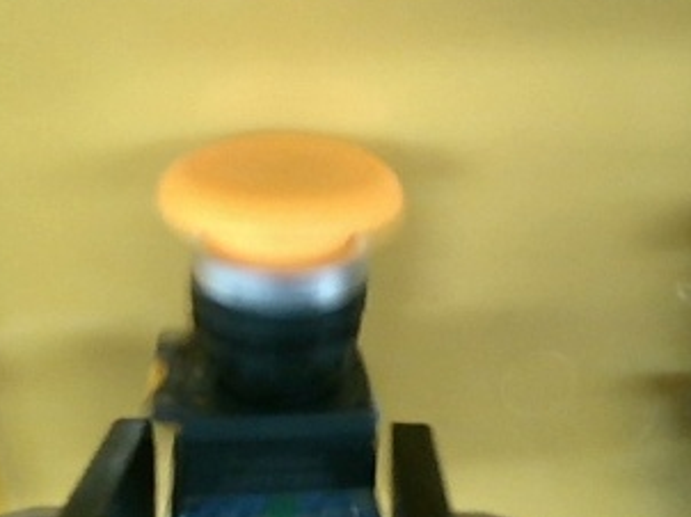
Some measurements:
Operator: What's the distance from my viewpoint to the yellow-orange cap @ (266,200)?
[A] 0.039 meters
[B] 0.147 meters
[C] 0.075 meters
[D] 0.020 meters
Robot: B
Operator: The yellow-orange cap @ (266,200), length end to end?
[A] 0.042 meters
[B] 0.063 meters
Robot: A
